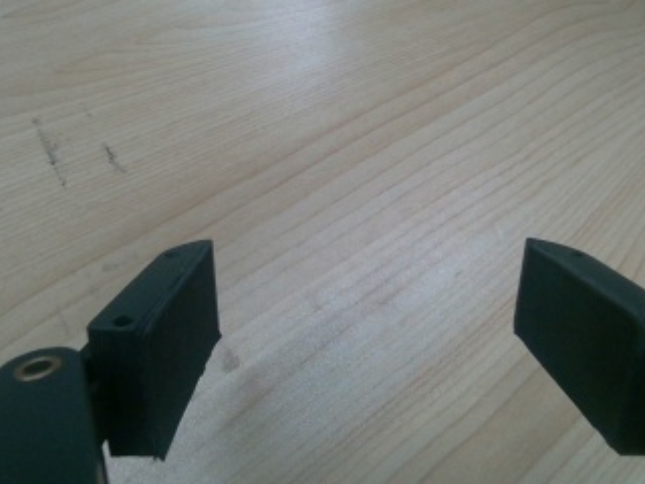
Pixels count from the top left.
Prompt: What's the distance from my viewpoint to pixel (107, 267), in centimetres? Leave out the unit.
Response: 15.8

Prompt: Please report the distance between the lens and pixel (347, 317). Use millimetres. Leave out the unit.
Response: 154

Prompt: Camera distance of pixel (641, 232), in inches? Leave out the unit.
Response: 7.0

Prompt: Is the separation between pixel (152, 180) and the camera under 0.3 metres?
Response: Yes

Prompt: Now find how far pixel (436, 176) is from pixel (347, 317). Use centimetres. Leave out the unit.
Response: 7.5

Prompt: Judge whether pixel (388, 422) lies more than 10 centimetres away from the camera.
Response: Yes

